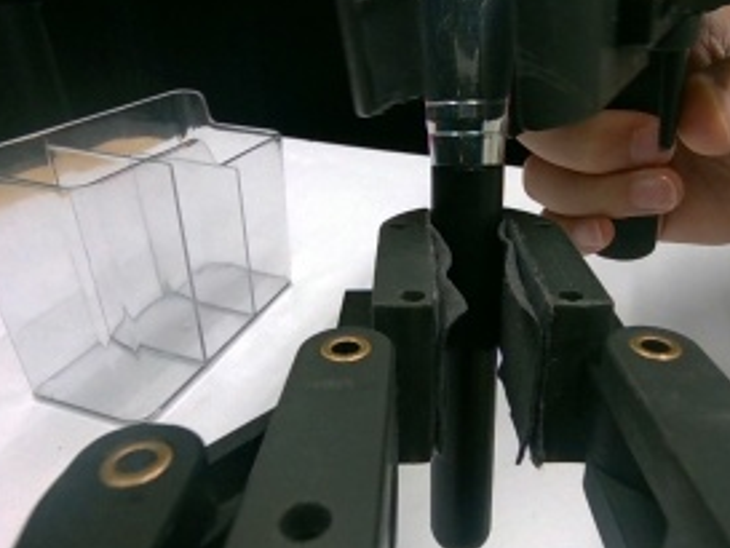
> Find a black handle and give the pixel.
<463, 431>
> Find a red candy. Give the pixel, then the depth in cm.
not in this picture
